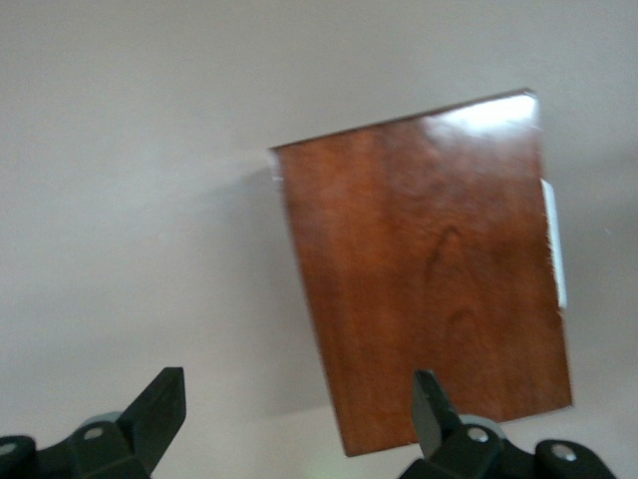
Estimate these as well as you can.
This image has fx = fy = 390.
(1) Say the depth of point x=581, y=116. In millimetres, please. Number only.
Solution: 575
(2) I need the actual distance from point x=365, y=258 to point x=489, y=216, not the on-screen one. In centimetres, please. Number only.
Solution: 13.1
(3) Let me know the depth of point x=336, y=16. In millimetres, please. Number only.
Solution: 551
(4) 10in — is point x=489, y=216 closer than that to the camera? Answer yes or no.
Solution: no
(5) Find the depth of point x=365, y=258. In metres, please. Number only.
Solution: 0.391
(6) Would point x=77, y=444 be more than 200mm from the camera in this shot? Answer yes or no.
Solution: no
